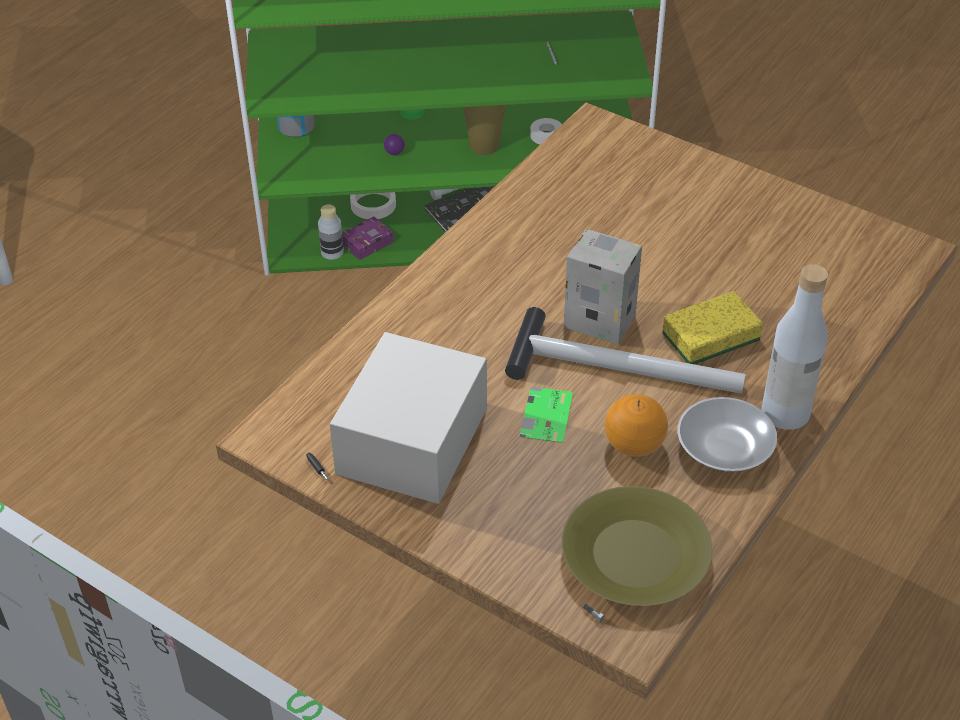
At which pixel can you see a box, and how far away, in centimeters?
(409, 417), 172.9 centimeters

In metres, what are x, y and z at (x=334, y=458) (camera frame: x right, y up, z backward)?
(-0.172, -0.116, -1.765)

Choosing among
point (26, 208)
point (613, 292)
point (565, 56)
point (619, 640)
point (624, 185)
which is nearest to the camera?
point (619, 640)

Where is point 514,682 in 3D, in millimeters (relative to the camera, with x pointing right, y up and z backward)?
(55, -512, -2372)

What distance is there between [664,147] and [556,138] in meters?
0.163

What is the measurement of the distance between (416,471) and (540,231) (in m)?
0.512

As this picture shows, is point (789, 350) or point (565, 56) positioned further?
point (565, 56)

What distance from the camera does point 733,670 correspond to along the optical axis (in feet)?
7.826

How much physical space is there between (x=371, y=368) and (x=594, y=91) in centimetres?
121.2

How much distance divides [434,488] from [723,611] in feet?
2.954

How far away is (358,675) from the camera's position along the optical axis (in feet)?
7.815

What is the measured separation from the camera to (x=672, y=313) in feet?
6.348

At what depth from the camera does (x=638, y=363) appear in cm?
188.5

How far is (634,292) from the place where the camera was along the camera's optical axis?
193.2cm

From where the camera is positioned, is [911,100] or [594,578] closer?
[594,578]

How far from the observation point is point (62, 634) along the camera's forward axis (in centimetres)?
142.4

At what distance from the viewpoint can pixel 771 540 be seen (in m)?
2.569

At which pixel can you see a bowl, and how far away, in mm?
(727,434), 1824 mm

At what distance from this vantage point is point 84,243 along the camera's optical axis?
3.130 m
